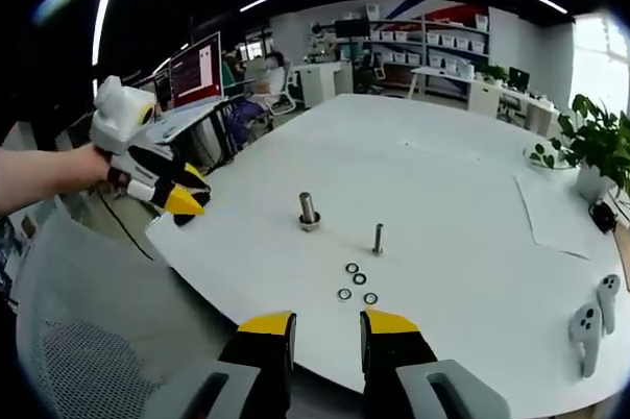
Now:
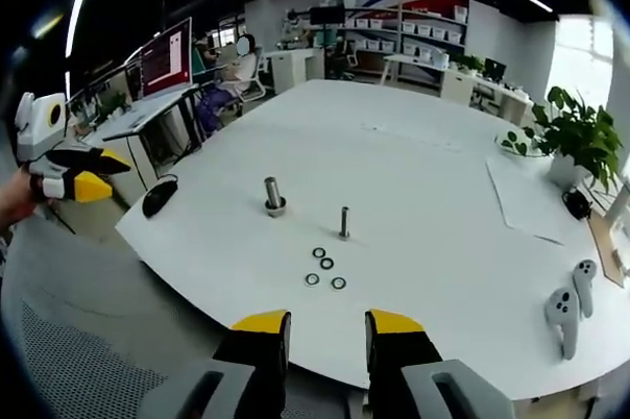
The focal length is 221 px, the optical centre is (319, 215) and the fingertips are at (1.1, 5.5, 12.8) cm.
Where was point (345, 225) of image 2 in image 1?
[379, 242]
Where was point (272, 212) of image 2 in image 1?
[306, 226]
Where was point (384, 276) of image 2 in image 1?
[414, 292]
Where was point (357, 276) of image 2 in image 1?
[388, 292]
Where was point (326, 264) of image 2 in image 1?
[359, 279]
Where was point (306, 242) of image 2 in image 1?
[339, 257]
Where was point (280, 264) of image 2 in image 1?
[312, 278]
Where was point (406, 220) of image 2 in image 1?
[437, 236]
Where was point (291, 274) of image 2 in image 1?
[324, 289]
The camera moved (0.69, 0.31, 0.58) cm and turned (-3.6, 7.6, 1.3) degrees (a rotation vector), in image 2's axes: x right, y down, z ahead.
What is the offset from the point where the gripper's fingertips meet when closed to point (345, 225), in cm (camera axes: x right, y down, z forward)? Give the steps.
Same point in image 1: (379, 242)
Lens distortion: small
Without the rotation = (379, 242) rotated by (3.6, -7.6, -1.3) degrees = (349, 226)
Parallax in x = 349 - 345 = 4 px, too small to triangulate
Estimated depth ~ 30.7 cm
Right of the camera = (x - centre x) * depth / focal length = (345 - 319) * 30.7 / 221 = 3.6 cm
Down from the camera = (y - centre y) * depth / focal length = (225 - 215) * 30.7 / 221 = 1.4 cm
Offset = (right, down, depth) - fingertips = (3.6, 1.4, 30.7) - (1.1, 5.5, 12.8) = (2.5, -4.1, 17.9) cm
Between the fingers? no
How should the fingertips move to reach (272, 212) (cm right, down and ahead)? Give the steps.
Same point in image 1: (306, 226)
Lens distortion: small
Without the rotation = (306, 226) rotated by (3.6, -7.6, -1.3) degrees = (276, 213)
Parallax in x = 276 - 272 = 4 px, too small to triangulate
Estimated depth ~ 35.8 cm
Right of the camera ~ -7.8 cm
Down from the camera ~ -0.6 cm
Offset = (right, down, depth) - fingertips = (-7.8, -0.6, 35.8) - (1.1, 5.5, 12.8) = (-8.9, -6.1, 23.0) cm
Between the fingers? no
